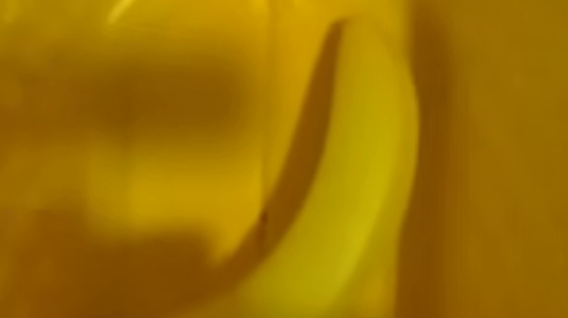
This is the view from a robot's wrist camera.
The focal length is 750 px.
Question: Calculate the distance from pixel column 239, row 92 to pixel column 150, row 249. In cm, please. Round it.
Answer: About 6 cm.

Question: Depth reading at pixel column 150, row 249? In cm, please. Round it.
Answer: About 25 cm.

Question: closest to cam between pixel column 516, row 311 and pixel column 173, row 113?
Answer: Pixel column 516, row 311.

Question: Looking at this photo, what's the depth of pixel column 239, row 92? In cm, please. Round it.
Answer: About 26 cm.

Question: camera to pixel column 254, row 187 distance pls
In cm, please. Round it.
Answer: About 26 cm.

Question: What's the depth of pixel column 245, row 39 in this frame? In cm, please. Round it.
Answer: About 26 cm.

